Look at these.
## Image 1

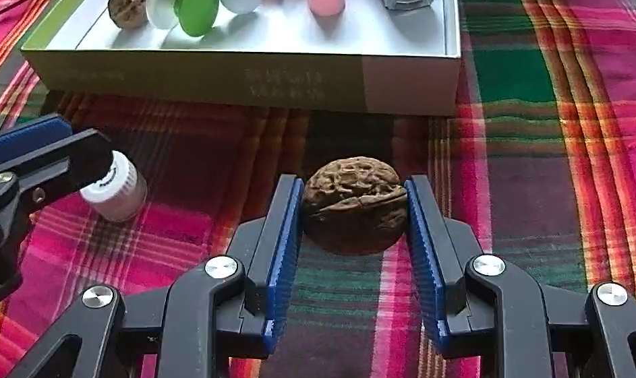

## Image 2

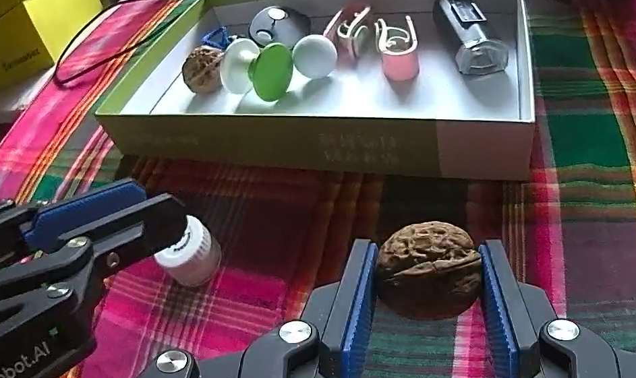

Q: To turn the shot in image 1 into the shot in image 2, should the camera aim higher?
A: yes
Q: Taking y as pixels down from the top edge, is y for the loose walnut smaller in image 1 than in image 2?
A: yes
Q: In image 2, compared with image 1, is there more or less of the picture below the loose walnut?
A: less
